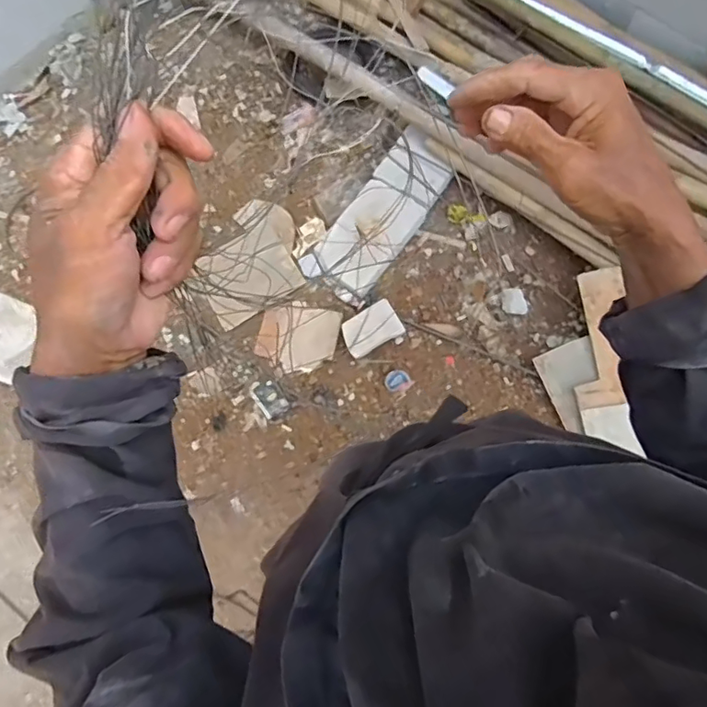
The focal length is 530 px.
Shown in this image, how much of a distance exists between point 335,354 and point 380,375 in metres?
0.15

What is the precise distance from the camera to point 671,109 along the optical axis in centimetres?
146.5

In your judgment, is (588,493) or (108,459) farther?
(108,459)

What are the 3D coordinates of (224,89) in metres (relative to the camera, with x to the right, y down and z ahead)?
(-0.425, -0.879, 1.734)

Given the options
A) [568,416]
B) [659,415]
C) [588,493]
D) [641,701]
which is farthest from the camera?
[568,416]

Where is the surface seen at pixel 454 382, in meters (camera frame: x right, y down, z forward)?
(0.299, 0.080, 1.554)

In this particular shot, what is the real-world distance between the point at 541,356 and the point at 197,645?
4.320 feet

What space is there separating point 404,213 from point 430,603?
4.788 ft

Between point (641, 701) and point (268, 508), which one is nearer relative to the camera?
point (641, 701)

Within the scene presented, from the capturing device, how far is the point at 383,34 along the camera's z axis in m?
1.62

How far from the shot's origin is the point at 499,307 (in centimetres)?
155.6

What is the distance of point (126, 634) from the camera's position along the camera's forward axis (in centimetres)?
32.4

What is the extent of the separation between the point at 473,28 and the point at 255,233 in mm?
960

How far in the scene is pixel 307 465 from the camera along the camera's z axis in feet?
4.98

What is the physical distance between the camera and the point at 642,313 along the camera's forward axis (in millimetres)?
378

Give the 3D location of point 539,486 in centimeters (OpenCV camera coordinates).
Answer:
(10.0, 7.1, 28.6)

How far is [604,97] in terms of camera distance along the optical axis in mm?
314

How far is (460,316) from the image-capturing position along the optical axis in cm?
157.2

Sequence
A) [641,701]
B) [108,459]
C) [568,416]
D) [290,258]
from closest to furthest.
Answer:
[641,701], [108,459], [568,416], [290,258]

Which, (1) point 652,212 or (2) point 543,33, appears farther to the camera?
(2) point 543,33

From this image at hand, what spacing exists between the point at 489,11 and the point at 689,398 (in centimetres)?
165.0

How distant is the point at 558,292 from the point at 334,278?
668 millimetres

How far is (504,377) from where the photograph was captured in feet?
5.03
